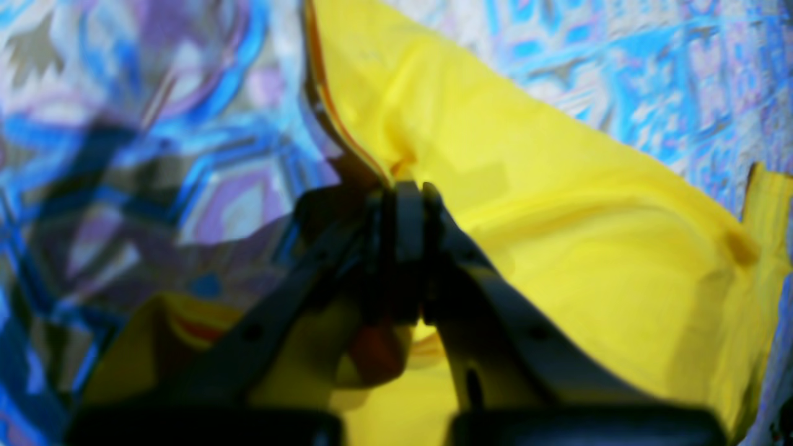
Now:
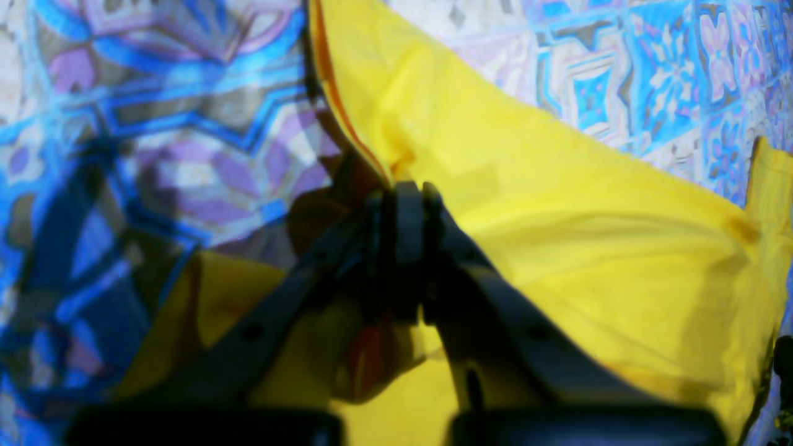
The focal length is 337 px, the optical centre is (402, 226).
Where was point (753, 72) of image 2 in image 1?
[747, 94]
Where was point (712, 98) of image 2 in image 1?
[701, 126]
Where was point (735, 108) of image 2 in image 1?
[726, 134]
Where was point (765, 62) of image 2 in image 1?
[761, 81]
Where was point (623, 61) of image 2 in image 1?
[603, 98]
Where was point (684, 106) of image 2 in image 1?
[670, 137]
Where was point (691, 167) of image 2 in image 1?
hidden
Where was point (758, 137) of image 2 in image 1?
[754, 163]
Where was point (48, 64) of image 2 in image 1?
out of view
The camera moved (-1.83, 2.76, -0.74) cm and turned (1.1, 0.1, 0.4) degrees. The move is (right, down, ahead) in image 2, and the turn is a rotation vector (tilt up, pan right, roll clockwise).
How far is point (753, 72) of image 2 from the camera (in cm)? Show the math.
Same point in image 1: (747, 94)
Lens distortion: too large to triangulate
Depth by eye ≈ 30.2 cm
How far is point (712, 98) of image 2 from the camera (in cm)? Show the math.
Same point in image 1: (701, 126)
Lens distortion: small
With the camera's turn undone = (701, 126) rotated by (-1.1, -0.1, -0.4) degrees = (698, 131)
Shift in y = 131 - 98 = 33 px
Pixels from centre = 131 - 226 = -95 px
Depth = (focal length × move down - pixels from centre × move ahead) / shift = (337 × 2.76 - (-95) × (-0.74)) / 33 = (930.12 - 70.3) / 33 = 859.82 / 33 = 26.1 cm
